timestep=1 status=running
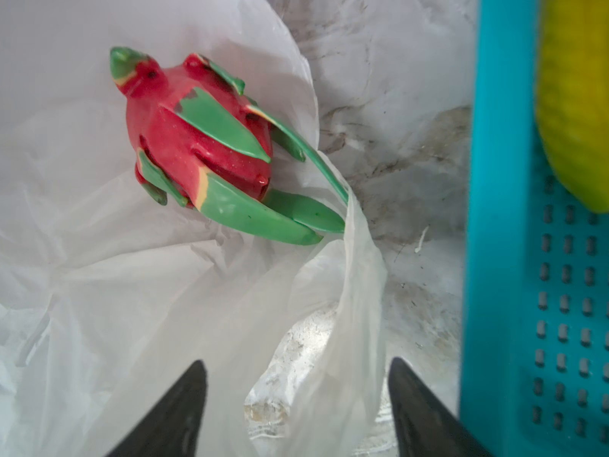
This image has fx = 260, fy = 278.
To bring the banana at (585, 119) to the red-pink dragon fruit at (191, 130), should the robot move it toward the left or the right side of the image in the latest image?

left

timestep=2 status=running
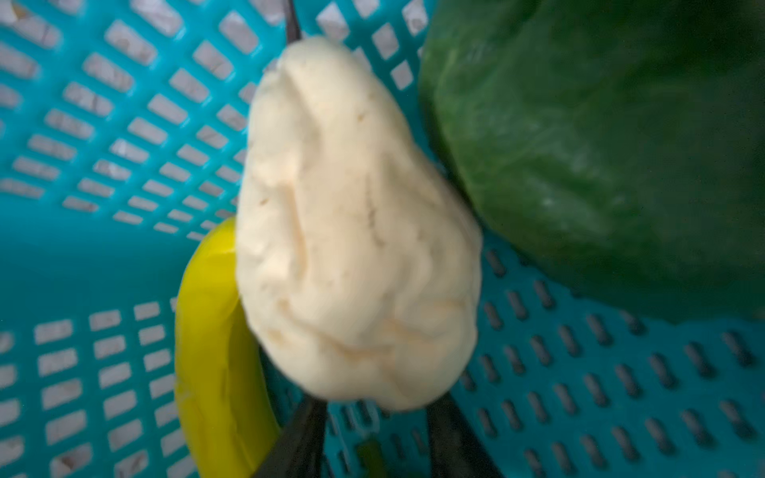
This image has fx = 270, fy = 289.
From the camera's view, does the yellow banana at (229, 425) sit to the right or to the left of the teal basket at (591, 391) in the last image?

left

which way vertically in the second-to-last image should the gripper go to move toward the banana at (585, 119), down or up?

up

